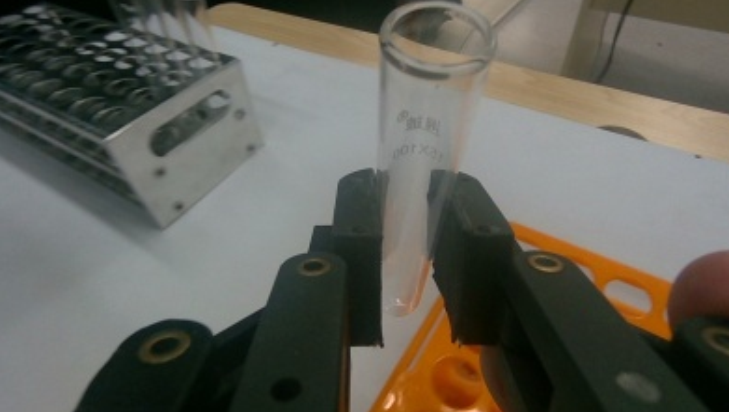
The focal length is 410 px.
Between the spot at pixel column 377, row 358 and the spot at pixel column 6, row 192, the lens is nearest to the spot at pixel column 377, row 358.
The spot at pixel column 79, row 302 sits 23.7 cm from the camera.
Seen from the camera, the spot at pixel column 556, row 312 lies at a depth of 6.0 cm.
